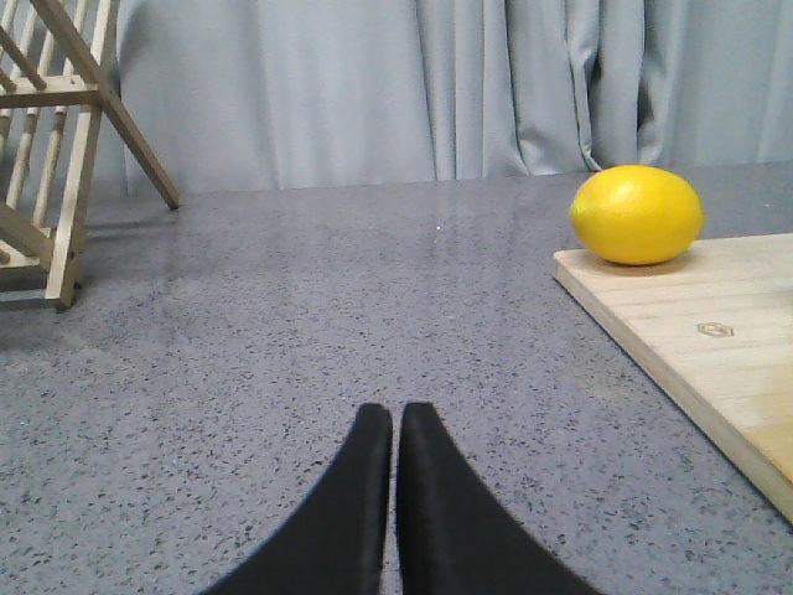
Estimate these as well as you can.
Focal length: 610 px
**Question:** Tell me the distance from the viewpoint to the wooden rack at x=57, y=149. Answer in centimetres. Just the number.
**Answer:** 50

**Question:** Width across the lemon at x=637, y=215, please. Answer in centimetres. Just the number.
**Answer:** 8

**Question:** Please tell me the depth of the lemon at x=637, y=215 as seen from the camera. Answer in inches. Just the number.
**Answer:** 15

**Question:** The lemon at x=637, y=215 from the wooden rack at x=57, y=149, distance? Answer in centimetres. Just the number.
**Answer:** 44

